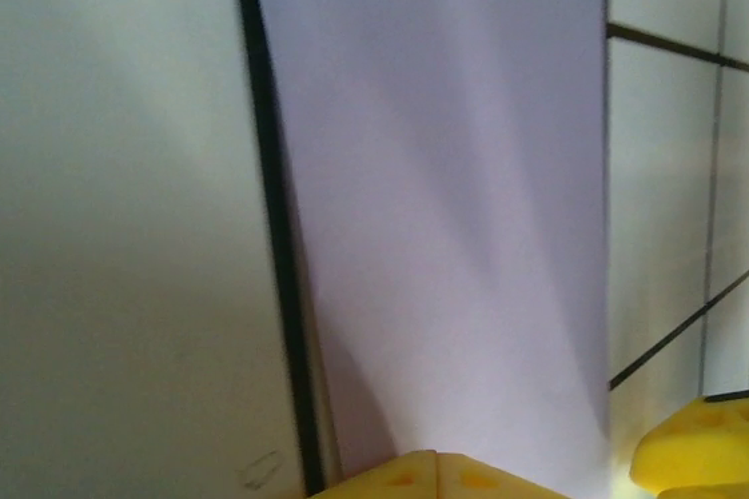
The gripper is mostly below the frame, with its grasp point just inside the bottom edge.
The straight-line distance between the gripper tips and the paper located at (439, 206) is 4.9 centimetres.
